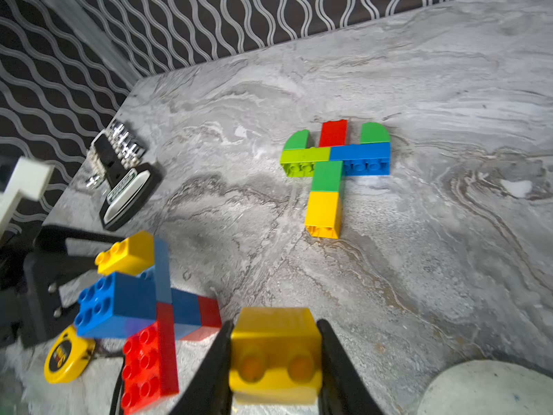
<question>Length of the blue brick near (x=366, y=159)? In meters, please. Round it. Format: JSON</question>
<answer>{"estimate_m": 0.06}</answer>
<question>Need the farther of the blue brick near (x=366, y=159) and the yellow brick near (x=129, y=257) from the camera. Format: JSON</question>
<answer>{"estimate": "blue brick"}</answer>
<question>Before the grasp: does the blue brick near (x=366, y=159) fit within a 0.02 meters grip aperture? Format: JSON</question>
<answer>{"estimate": false}</answer>
